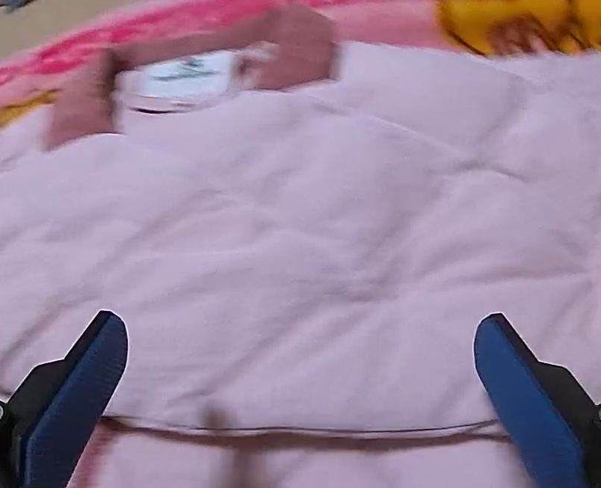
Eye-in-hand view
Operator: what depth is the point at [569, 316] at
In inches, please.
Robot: Approximately 5.8in.
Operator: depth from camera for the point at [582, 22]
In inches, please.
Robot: Approximately 11.9in.
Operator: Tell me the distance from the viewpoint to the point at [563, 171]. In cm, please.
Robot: Approximately 16.7cm.
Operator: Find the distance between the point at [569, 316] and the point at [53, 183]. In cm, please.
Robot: Approximately 26.4cm.
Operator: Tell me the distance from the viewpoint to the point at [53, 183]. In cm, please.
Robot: Approximately 23.5cm.
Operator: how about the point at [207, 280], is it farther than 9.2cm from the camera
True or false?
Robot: True.
